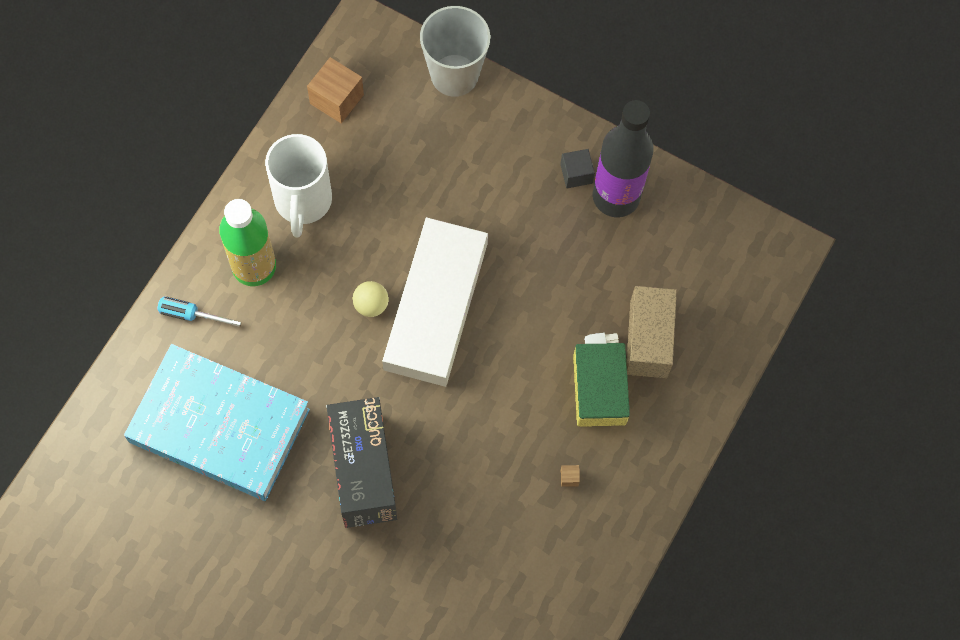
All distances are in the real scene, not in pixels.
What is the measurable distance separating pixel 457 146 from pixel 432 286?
0.207m

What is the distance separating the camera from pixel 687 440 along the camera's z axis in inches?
78.91

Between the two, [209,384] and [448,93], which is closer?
[209,384]

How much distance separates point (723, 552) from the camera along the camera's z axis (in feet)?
9.278

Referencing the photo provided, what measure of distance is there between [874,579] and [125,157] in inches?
58.94

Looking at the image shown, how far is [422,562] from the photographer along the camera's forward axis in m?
1.950

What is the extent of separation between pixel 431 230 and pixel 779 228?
432mm

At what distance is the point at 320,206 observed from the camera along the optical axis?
2.058 m

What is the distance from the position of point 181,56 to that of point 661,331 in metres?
1.444

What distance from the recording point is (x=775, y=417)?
290.7 centimetres

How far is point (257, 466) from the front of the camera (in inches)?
76.80

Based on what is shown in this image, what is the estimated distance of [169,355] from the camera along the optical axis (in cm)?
199.3

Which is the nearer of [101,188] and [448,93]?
[448,93]

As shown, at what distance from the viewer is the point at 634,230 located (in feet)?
6.862

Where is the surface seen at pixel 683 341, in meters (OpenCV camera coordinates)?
(0.245, 0.026, 2.045)

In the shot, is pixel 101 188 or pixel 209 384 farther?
pixel 101 188

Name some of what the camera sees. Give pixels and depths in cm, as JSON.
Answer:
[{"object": "box", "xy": [651, 332], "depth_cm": 198.9}]

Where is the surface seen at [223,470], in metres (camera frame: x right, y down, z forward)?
(-0.295, 0.173, 1.948)
